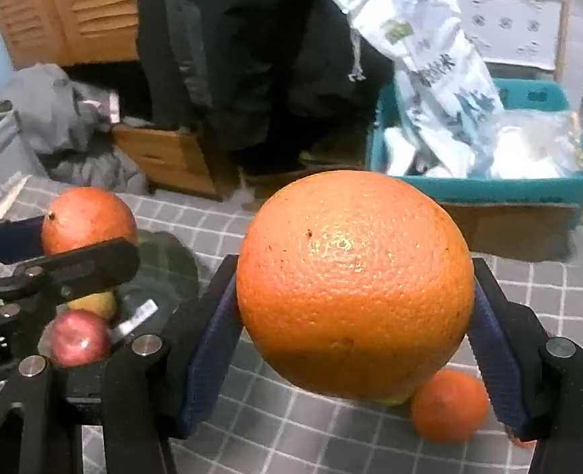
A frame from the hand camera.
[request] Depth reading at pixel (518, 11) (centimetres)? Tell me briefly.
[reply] The scene depth at pixel (518, 11) is 58.0cm.
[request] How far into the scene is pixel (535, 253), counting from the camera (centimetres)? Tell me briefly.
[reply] The scene depth at pixel (535, 253) is 62.2cm.
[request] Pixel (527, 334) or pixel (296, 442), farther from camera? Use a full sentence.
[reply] Ranking pixel (527, 334) and pixel (296, 442) by depth, the farther comes out as pixel (296, 442).
